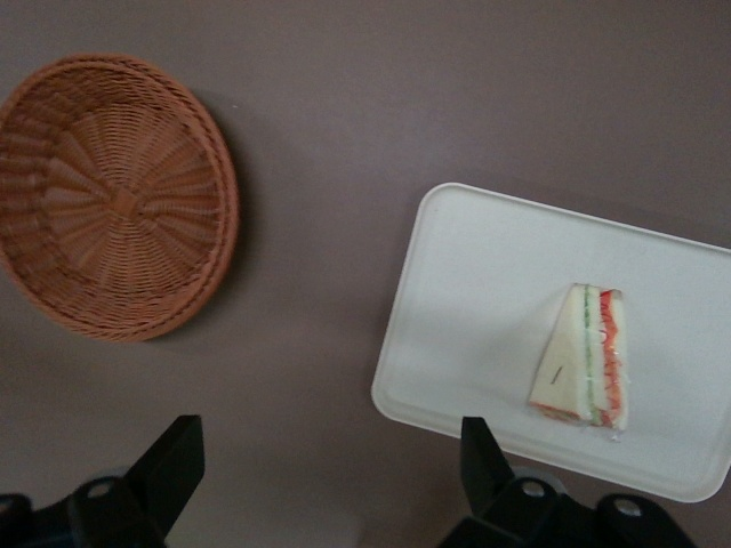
The distance between the lens and point x=589, y=169 is 43.9 cm.
Of the pair point x=294, y=45 and point x=74, y=480, the one farther out is point x=74, y=480.
Taking depth into account, point x=403, y=317 and point x=589, y=169 are 24.1 cm apart.
Point x=367, y=385 lies at roughly 50.1 cm from the camera.
Along the camera's viewing axis, point x=503, y=66 is 43.7 cm out.
The straight-line distance between point x=58, y=143 and point x=74, y=480 is 42.0 cm.
